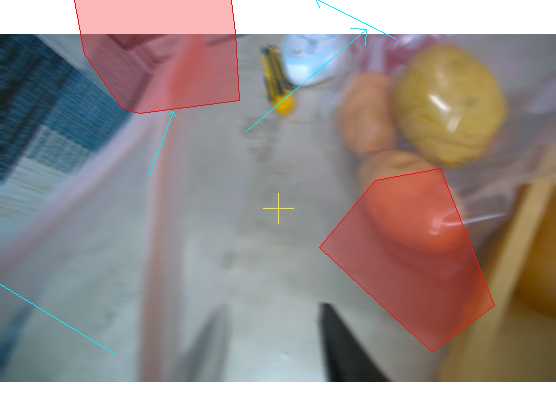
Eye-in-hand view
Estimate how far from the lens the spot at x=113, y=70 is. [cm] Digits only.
50
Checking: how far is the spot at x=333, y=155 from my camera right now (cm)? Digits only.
25
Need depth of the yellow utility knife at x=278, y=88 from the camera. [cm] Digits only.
30
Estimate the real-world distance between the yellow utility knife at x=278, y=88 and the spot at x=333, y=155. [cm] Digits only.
14
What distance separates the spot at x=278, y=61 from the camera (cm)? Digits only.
33
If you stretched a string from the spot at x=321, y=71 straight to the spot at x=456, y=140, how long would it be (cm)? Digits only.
21
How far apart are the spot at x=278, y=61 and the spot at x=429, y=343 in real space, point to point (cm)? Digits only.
39
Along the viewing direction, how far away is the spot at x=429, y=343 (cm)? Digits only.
16
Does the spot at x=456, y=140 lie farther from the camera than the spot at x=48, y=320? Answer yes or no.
no
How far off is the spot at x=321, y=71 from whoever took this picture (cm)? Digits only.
28
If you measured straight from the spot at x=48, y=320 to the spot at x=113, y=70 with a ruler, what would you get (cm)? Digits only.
53
